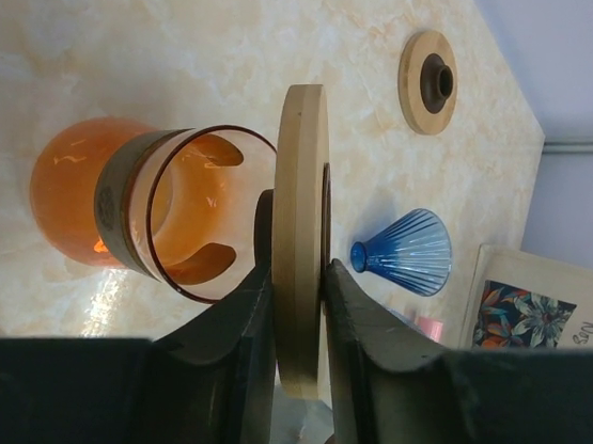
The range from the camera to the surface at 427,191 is five hundred thirty-six millimetres.
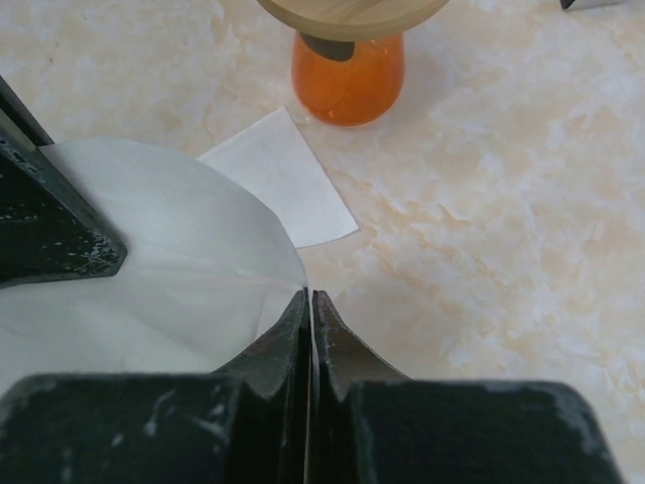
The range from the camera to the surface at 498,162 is three hundred seven millimetres.
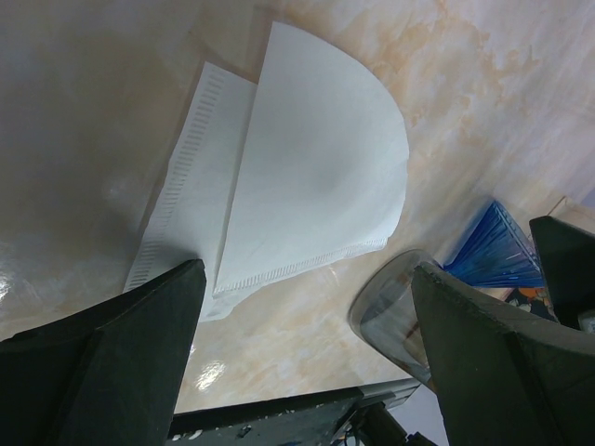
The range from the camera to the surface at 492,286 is three hundred fifty-four millimetres.
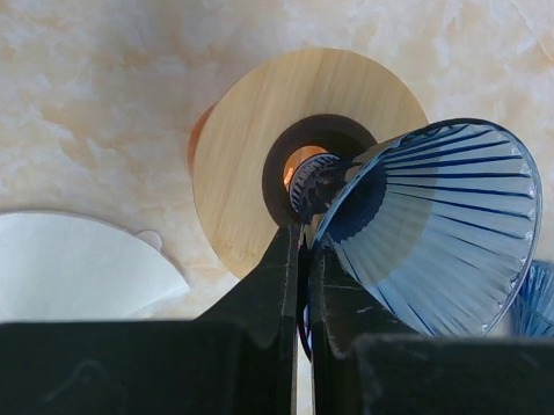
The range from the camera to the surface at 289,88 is one hundred ninety-five millimetres.
